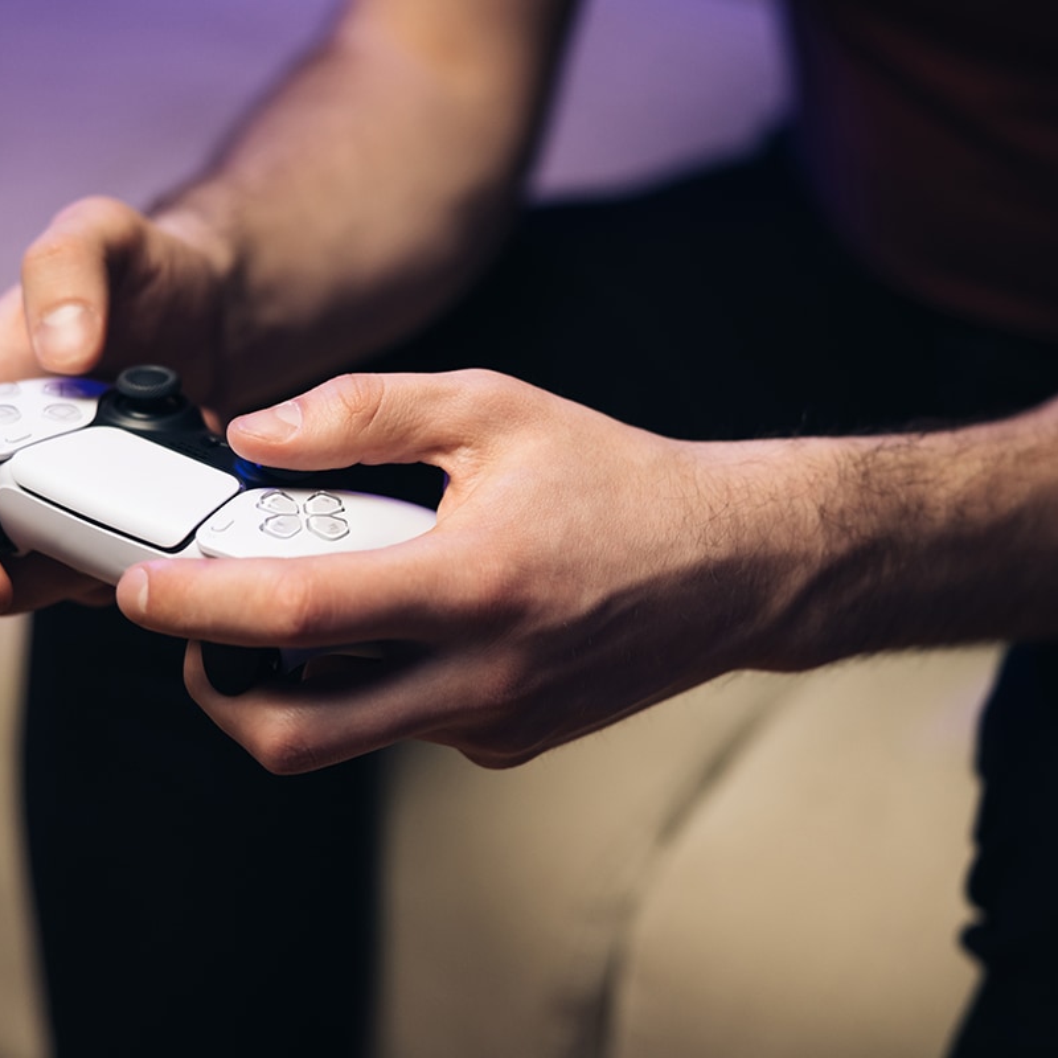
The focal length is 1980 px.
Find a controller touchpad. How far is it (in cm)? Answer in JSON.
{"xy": [124, 483], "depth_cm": 47.6}
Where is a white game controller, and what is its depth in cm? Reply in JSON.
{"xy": [138, 482], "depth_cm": 47.7}
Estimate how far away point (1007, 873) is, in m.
0.582
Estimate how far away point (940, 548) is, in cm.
56.2
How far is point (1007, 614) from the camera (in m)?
0.585
